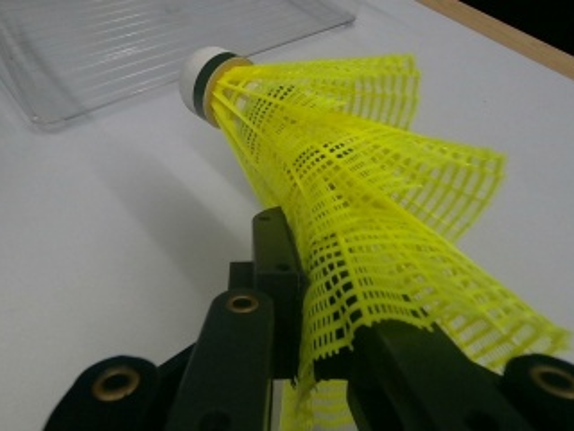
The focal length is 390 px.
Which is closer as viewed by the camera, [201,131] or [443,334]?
[443,334]

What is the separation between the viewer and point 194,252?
164 millimetres

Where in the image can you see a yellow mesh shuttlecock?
(354, 180)

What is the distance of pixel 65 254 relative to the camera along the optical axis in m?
0.15

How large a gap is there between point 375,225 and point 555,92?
0.956 ft

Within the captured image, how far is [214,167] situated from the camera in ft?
0.64

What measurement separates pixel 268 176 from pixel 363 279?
4.2 centimetres

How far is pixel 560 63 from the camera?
369 mm

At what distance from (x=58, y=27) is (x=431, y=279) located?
0.939 feet

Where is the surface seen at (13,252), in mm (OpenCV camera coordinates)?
(-111, 15, 149)

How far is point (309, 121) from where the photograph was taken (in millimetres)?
106

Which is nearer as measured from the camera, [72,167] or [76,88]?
[72,167]

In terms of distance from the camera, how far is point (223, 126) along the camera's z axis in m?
0.12

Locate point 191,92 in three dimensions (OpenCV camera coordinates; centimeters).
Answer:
(-3.1, -4.0, 12.4)

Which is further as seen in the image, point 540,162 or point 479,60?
point 479,60

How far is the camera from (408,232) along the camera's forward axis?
8.5 cm

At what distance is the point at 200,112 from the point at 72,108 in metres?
0.12

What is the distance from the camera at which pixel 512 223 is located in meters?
0.21
